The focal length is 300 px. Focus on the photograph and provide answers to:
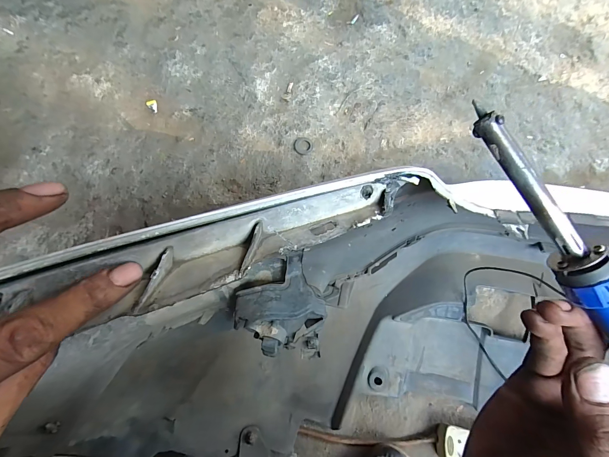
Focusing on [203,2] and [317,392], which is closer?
[317,392]

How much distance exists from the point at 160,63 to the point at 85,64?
0.217m

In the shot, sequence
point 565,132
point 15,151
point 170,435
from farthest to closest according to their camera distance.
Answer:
point 15,151, point 565,132, point 170,435

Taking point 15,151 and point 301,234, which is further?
point 15,151

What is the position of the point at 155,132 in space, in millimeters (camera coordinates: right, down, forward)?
(-376, -241, 752)

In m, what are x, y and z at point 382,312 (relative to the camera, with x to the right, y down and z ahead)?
(0.145, 0.157, 0.558)

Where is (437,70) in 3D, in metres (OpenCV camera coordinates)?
(0.340, -0.403, 0.761)

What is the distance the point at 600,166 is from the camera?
64.5cm

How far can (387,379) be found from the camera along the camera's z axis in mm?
530

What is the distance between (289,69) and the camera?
31.16 inches

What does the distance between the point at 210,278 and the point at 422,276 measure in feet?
1.616

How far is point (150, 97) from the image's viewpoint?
2.634 feet

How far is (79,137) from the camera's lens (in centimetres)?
75.9

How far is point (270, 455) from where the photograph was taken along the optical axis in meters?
0.488

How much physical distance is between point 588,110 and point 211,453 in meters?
1.055

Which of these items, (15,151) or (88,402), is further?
(15,151)

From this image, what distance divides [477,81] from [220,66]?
660 millimetres

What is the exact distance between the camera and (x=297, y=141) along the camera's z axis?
2.331ft

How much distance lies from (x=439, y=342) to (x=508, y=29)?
82.8cm

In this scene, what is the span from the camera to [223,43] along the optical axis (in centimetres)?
82.3

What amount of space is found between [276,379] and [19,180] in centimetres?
77.8

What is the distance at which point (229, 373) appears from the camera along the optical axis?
0.517m

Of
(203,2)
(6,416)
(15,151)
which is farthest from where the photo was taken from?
(203,2)
